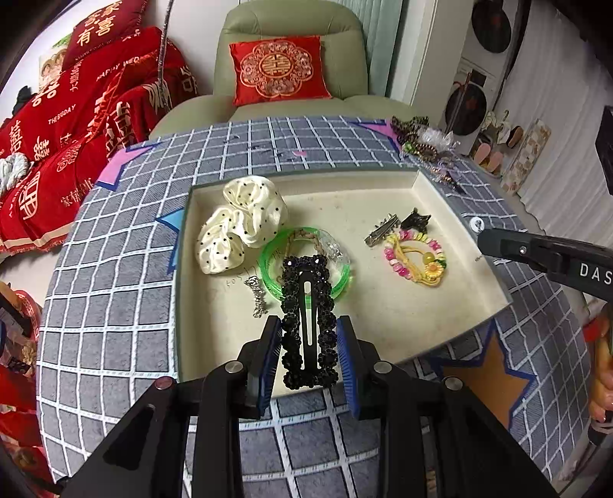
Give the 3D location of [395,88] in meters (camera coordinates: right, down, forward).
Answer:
(0.485, -0.974, 0.998)

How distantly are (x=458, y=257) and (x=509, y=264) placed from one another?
10.6 cm

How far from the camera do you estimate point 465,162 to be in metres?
0.403

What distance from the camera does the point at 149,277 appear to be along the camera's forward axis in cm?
19.4

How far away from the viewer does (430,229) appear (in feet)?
0.846

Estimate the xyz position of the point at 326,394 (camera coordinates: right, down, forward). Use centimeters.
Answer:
(1.2, 9.6, 15.2)

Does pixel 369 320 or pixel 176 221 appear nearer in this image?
pixel 369 320

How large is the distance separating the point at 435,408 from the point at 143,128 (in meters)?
0.985

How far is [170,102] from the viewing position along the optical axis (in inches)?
30.69

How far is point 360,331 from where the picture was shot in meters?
0.181

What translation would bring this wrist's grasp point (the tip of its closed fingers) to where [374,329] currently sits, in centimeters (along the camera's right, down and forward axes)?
(5.3, 2.0, 5.2)

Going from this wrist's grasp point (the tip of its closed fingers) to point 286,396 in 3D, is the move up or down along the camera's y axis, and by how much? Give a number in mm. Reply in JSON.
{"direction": "down", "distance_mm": 61}

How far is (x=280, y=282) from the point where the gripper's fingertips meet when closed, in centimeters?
6.8

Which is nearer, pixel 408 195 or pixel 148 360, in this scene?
pixel 148 360

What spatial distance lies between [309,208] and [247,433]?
223 mm

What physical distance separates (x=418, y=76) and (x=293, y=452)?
138.5 centimetres

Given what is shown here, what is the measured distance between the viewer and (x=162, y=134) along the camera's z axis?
20.60 inches

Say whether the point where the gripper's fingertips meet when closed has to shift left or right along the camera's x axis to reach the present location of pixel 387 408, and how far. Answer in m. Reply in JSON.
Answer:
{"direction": "right", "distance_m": 0.024}

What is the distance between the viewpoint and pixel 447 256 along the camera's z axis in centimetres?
23.6

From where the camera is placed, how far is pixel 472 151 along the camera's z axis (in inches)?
63.55

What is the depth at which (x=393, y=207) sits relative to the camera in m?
0.274

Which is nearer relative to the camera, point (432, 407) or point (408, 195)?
point (432, 407)

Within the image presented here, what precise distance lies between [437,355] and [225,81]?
1.235 m

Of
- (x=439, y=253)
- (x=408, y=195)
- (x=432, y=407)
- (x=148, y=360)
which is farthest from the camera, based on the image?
(x=408, y=195)

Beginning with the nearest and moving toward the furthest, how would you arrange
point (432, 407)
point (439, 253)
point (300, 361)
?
point (432, 407) < point (300, 361) < point (439, 253)

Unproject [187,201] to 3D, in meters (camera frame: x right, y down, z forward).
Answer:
(-0.122, -0.060, 0.208)

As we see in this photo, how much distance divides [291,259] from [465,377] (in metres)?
0.185
